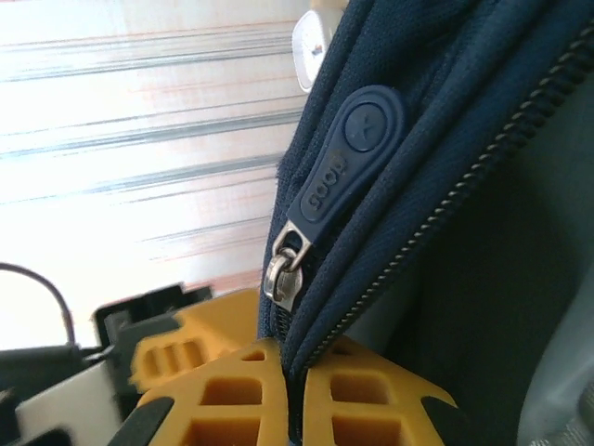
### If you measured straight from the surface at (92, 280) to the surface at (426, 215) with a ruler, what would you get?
Roughly 28.6 inches in a straight line.

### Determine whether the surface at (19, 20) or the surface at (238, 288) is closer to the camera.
Closer: the surface at (19, 20)

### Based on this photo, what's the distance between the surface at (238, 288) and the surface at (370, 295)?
The distance is about 27.6 inches.

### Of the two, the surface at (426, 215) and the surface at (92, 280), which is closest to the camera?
The surface at (426, 215).

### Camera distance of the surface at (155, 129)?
Close to 23.9 inches.

